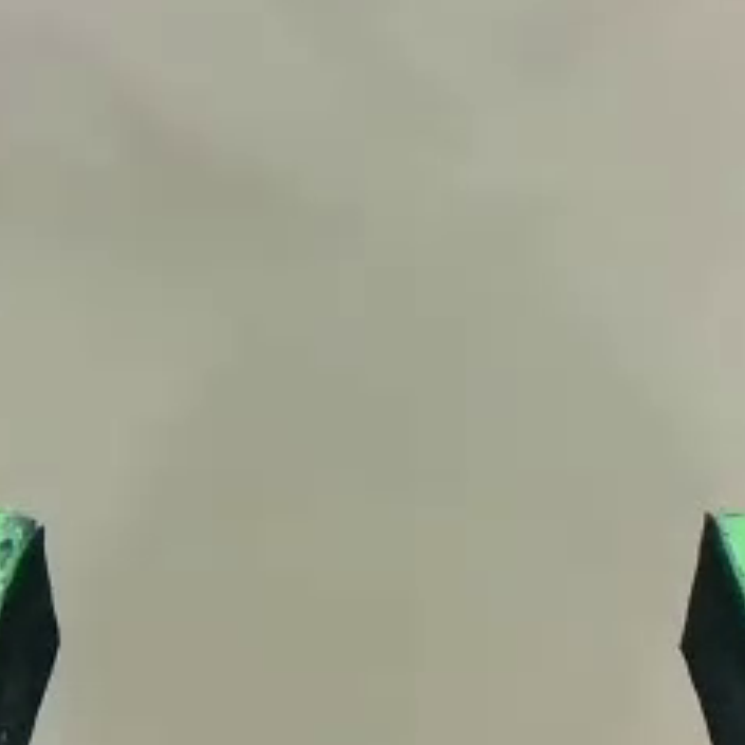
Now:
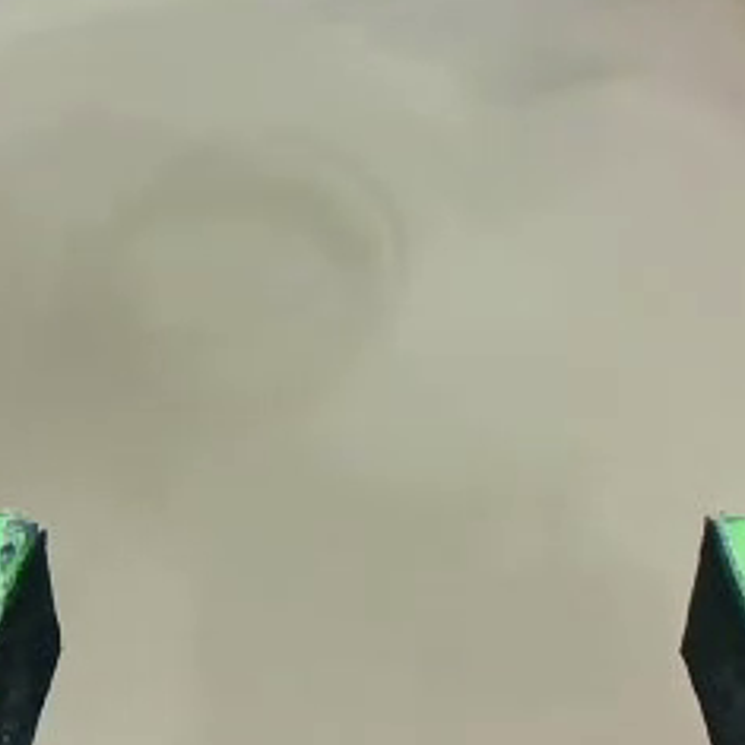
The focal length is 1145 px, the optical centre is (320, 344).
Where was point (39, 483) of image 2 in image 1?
[62, 396]
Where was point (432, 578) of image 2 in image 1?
[462, 524]
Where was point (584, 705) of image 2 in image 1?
[604, 671]
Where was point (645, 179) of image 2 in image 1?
[710, 76]
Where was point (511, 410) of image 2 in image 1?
[554, 339]
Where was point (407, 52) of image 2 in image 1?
out of view
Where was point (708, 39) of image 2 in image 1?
out of view
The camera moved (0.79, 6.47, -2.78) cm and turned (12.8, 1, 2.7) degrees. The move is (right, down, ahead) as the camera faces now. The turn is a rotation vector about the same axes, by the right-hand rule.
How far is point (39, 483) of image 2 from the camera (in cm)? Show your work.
In image 1: (62, 396)
Lens distortion: small
Without the rotation = (62, 396) rotated by (-12.8, -1, -2.7) degrees = (40, 673)
Parallax in y = 673 - 483 = 190 px
Pixels from centre = 673 - 344 = 329 px
Depth = (focal length * move down - pixels from centre * move ahead) / parallax = (1145 * 6.47 - 329 * (-2.78)) / 190 = (7408.15 - (-914.62)) / 190 = 8322.77 / 190 = 43.8 cm
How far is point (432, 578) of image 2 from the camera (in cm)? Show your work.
In image 1: (462, 524)
Lens distortion: small
Without the rotation = (462, 524) rotated by (-12.8, -1, -2.7) degrees = (465, 793)
Parallax in y = 793 - 578 = 215 px
Pixels from centre = 793 - 344 = 449 px
Depth = (focal length * move down - pixels from centre * move ahead) / parallax = (1145 * 6.47 - 449 * (-2.78)) / 215 = (7408.15 - (-1248.22)) / 215 = 8656.37 / 215 = 40.3 cm
